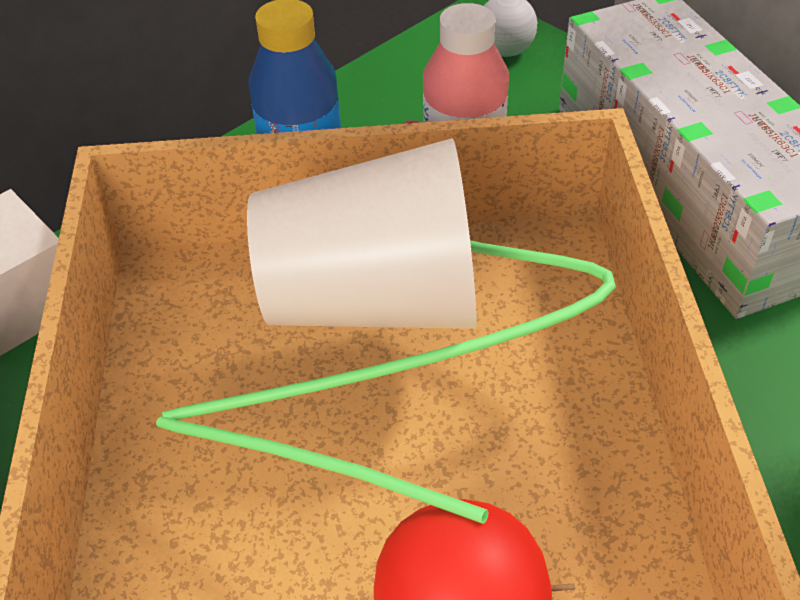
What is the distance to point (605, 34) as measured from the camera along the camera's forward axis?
0.604 metres

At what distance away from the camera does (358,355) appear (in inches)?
20.89

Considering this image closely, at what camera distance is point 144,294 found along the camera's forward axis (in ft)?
1.851

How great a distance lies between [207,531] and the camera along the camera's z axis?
1.519 ft

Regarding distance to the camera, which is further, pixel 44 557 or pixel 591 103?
pixel 591 103

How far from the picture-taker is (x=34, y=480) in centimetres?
40.8

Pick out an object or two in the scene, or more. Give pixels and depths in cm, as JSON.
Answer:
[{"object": "ball", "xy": [513, 25], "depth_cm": 68.2}]

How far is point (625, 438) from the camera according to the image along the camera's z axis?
1.612ft

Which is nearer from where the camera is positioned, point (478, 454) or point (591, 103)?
point (478, 454)

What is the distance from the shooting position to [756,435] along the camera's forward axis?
0.494m

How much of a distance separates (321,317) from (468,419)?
10.3cm

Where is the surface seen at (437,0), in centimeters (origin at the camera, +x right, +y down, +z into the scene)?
(8.8, -70.7, 234.2)

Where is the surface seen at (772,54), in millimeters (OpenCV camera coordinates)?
(325, -214, 865)

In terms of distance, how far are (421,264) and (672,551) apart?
175 mm

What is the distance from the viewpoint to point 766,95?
1.837 ft

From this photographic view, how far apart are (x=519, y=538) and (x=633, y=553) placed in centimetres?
9.4

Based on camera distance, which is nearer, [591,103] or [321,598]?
[321,598]

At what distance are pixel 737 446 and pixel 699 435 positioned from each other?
0.038 metres
